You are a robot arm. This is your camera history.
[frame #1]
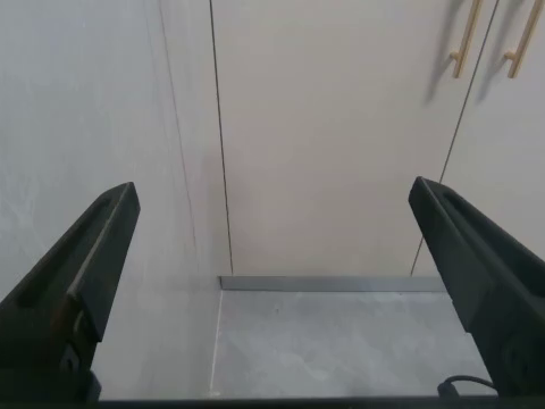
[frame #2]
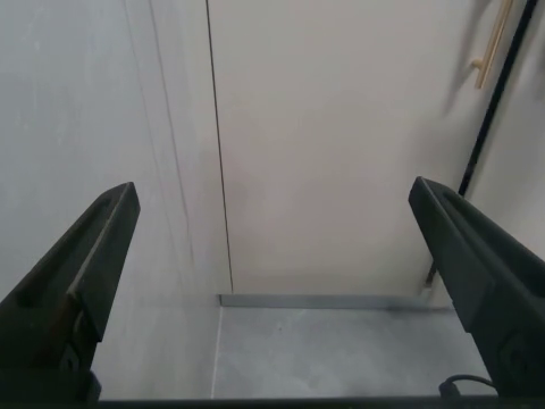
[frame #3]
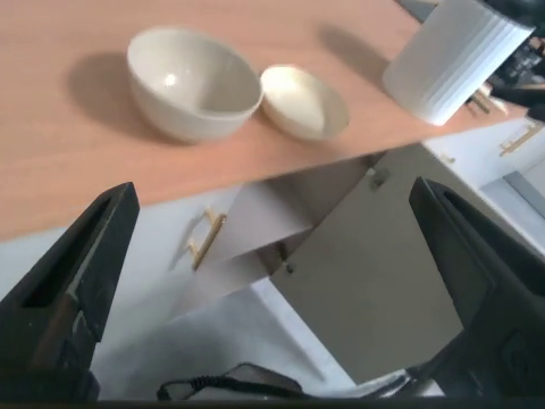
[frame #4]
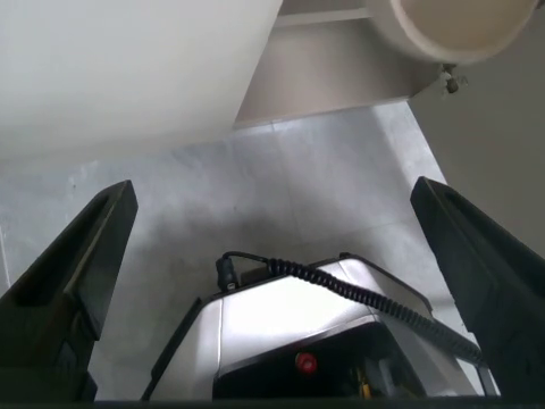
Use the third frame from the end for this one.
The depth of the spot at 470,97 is 53.8 cm.
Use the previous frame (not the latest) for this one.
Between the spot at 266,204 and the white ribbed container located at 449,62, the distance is 46.0 cm.
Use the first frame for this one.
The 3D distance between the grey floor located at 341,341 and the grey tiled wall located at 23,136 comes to 78.4 cm.
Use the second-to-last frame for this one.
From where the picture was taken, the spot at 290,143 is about 46.4 cm away.
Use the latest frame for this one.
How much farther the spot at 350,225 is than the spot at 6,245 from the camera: 18.6 cm.
